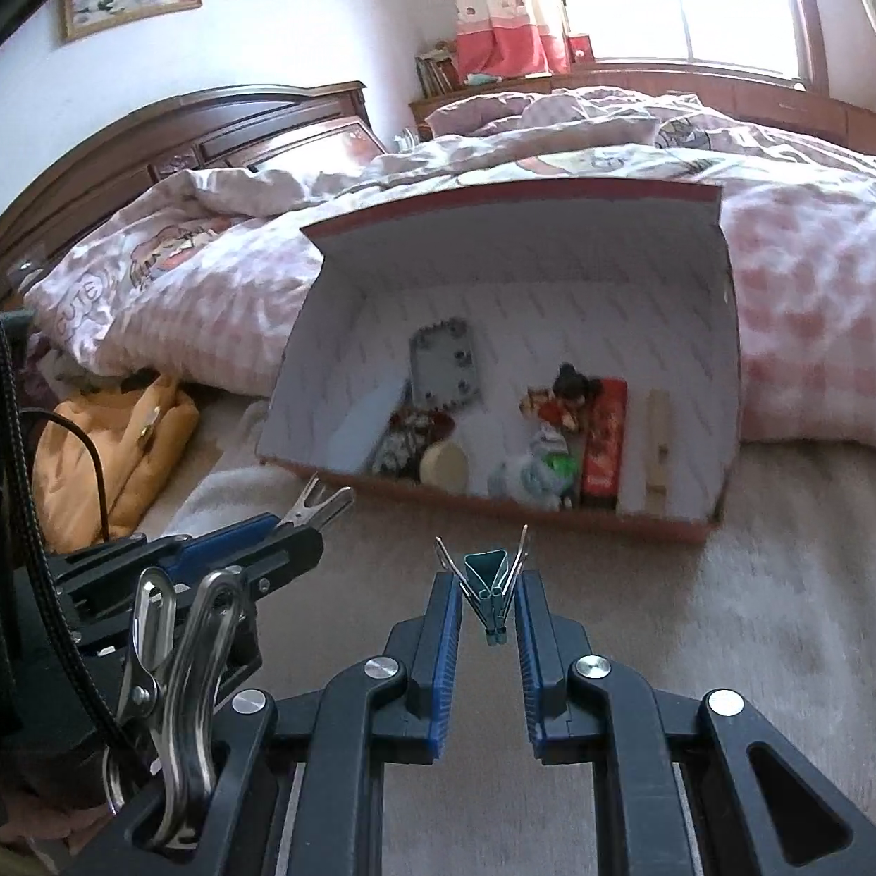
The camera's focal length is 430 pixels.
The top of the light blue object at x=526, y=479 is 61 millimetres above the bed.
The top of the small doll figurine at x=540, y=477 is 61 millimetres above the bed.
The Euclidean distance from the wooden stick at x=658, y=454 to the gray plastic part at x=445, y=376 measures 142 millimetres.
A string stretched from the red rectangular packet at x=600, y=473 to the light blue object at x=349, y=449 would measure 161 millimetres.
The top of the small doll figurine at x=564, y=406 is 49 millimetres above the bed.
